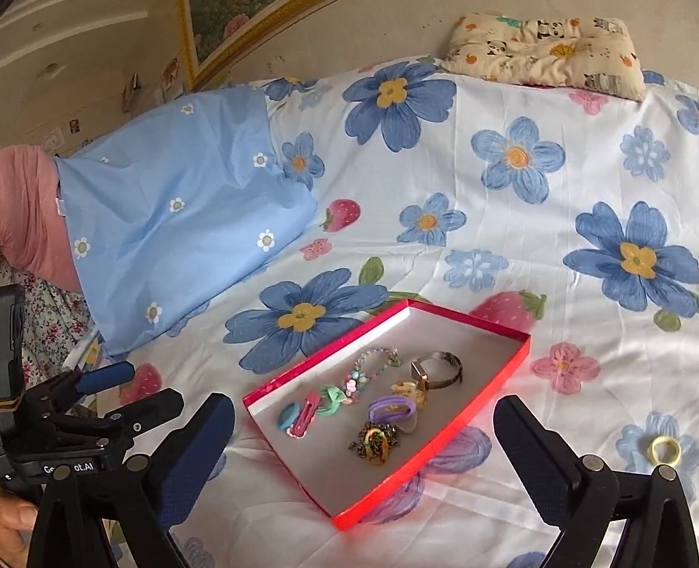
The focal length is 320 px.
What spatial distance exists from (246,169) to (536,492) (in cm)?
96.3

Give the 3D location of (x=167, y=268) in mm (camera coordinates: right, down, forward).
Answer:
(-410, -41, 626)

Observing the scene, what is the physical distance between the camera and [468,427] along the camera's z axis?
264mm

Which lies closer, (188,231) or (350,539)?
(350,539)

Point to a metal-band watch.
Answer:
(437, 369)

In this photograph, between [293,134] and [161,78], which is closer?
[293,134]

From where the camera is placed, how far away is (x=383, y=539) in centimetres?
17.7

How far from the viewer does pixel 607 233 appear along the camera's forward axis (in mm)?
427

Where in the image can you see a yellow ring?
[665, 449]

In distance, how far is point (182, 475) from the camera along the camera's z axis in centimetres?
6.4

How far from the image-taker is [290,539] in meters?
0.183

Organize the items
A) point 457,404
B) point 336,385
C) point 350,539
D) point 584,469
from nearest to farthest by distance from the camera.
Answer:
point 584,469 → point 350,539 → point 457,404 → point 336,385

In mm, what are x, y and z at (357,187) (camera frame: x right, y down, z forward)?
(19, -234, 743)

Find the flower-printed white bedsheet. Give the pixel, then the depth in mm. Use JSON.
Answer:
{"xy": [534, 241], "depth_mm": 505}

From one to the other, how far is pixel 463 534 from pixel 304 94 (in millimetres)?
1013

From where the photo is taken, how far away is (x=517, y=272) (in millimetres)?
467

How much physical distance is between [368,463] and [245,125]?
939mm

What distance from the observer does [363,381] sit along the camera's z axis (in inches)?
14.14

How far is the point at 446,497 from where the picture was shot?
0.657 ft

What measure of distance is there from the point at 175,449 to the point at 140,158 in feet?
2.887
